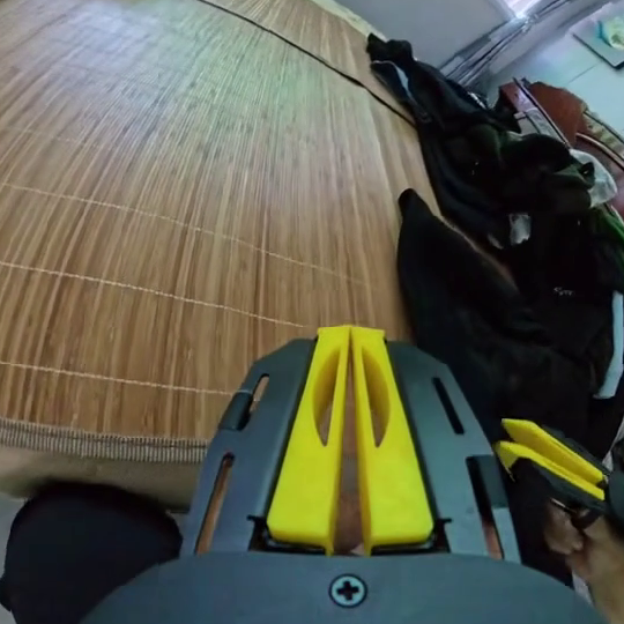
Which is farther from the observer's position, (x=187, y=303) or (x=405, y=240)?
(x=405, y=240)

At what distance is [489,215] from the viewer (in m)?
0.709

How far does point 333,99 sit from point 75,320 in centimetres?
61.6

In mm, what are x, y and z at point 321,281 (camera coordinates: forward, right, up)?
(364, 11, 34)

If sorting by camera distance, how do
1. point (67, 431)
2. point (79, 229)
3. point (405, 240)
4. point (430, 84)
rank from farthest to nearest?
point (430, 84) > point (405, 240) > point (79, 229) > point (67, 431)

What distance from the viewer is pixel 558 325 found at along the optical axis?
69.6cm

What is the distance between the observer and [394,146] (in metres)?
0.654

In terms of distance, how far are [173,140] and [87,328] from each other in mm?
236

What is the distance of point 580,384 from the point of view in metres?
0.593

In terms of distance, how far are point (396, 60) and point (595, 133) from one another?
56.36 inches

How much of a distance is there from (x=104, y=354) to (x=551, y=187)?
0.862 metres

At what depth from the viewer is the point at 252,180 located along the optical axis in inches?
14.57

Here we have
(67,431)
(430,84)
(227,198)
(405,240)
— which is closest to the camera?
(67,431)

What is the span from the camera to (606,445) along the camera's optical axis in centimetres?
68.8

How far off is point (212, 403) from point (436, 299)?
1.161ft

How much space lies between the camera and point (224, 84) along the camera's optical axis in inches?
16.74

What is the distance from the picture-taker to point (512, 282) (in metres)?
0.746

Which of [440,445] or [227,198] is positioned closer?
[440,445]

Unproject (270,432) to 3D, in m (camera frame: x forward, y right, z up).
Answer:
(0.080, -0.011, -0.031)

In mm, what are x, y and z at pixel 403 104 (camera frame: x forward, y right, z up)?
(823, 250, 610)

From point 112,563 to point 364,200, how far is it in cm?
52.3

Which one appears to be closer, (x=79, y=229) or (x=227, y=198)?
(x=79, y=229)

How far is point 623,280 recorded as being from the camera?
685 millimetres
